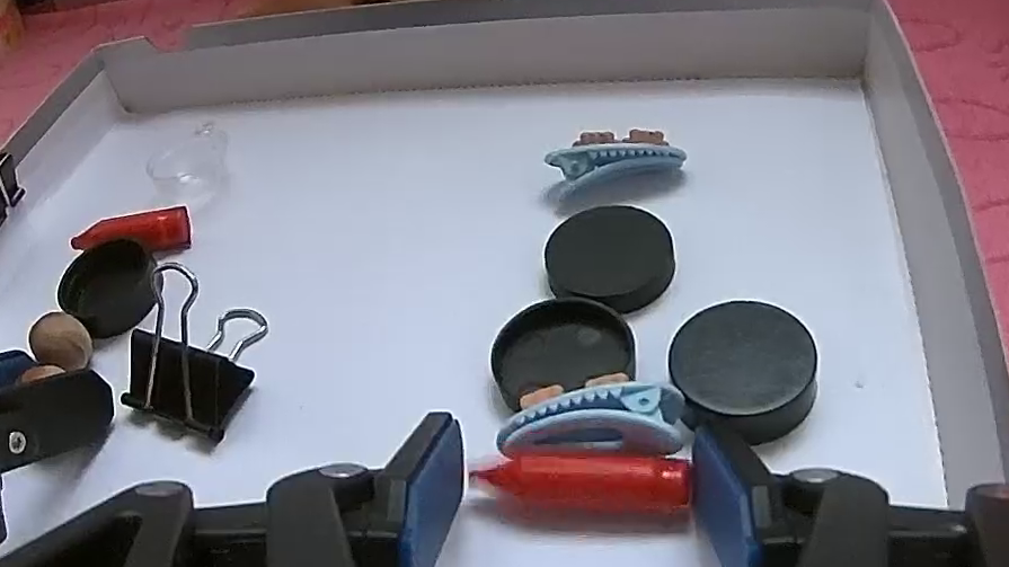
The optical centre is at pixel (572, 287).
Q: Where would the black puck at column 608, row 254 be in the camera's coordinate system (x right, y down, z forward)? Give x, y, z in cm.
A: (0.8, 0.5, 21.3)
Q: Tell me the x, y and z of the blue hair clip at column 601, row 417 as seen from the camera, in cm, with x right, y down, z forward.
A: (0.5, 3.8, 16.8)
